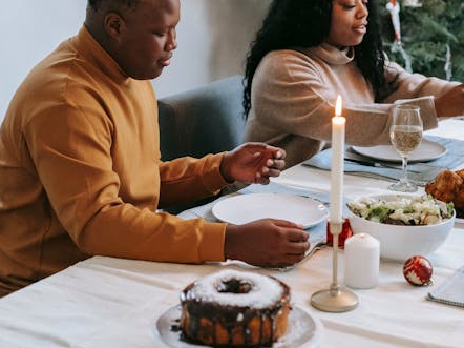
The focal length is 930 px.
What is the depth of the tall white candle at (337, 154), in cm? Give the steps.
Edge pixels: (338, 95), (336, 229)
True size ~ 20.9 cm
Size in the image = sqrt((338 - 336)**2 + (229 - 95)**2) = 134 px
Depth = focal length * true size / size in the image = 930 * 20.9 / 134 = 145.1 cm
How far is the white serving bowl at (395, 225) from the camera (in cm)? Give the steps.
Edge pixels: (347, 217), (455, 217)
True size ~ 19.3 cm
Size in the image = 455 - 347 = 108 px
Depth = focal length * true size / size in the image = 930 * 19.3 / 108 = 166.2 cm
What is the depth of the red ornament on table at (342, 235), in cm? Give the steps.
Edge pixels: (343, 219), (343, 247)
True size ~ 5.3 cm
Size in the image = 247 - 219 = 28 px
Depth = focal length * true size / size in the image = 930 * 5.3 / 28 = 176.0 cm
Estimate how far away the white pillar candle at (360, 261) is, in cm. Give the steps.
Edge pixels: (362, 232), (362, 289)
True size ~ 9.6 cm
Size in the image = 289 - 232 = 57 px
Depth = focal length * true size / size in the image = 930 * 9.6 / 57 = 156.6 cm
